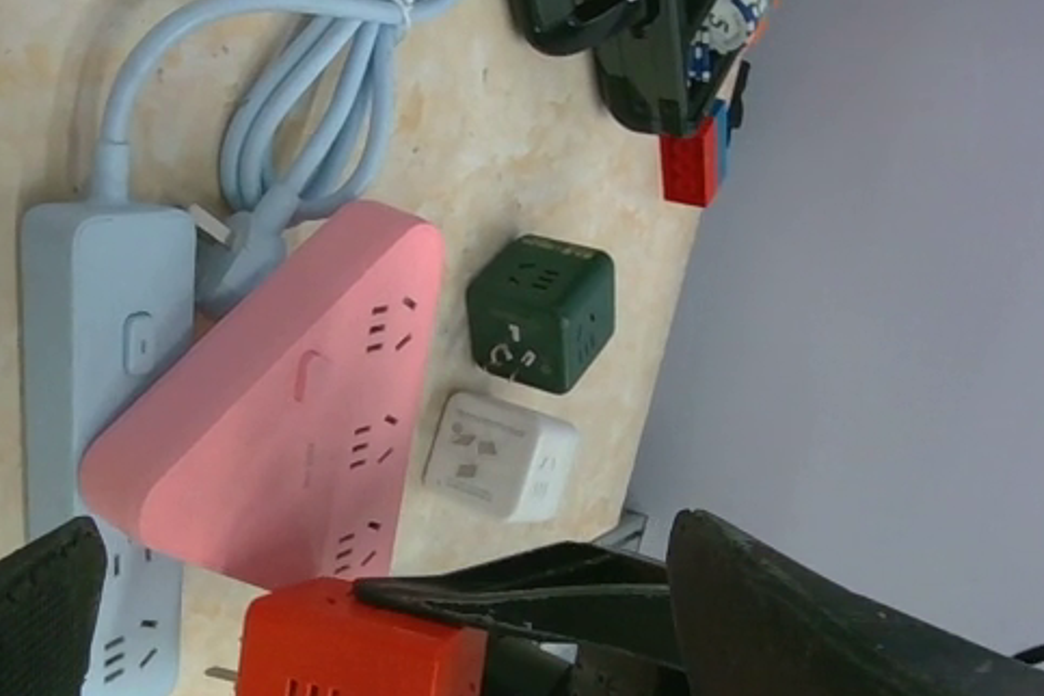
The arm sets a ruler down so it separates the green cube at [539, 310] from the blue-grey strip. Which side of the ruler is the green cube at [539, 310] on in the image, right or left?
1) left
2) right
2) right
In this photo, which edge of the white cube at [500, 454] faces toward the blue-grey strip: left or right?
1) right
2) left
2) left
